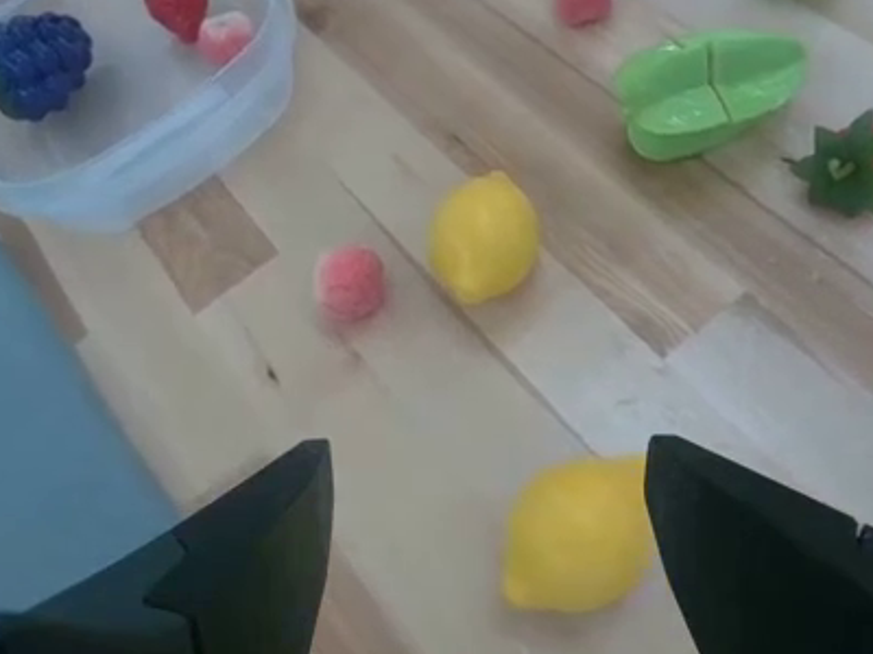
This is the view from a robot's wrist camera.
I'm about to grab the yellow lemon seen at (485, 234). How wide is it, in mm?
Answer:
45
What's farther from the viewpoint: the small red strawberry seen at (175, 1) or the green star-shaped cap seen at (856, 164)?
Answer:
small red strawberry
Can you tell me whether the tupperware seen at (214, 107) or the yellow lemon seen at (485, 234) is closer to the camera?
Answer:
yellow lemon
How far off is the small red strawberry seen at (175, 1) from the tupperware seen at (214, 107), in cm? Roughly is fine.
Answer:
9
